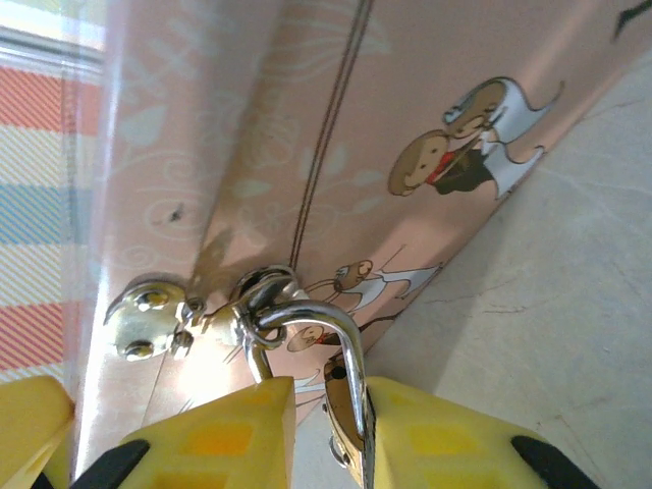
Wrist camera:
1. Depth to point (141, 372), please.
I'd estimate 81 mm.
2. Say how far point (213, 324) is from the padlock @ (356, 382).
Close to 37 mm.
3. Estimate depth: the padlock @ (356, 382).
It's roughly 94 mm from the lens.
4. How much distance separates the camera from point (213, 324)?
Its depth is about 79 mm.
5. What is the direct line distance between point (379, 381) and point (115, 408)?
Around 59 mm, point to point.
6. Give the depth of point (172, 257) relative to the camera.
Depth: 60 mm.
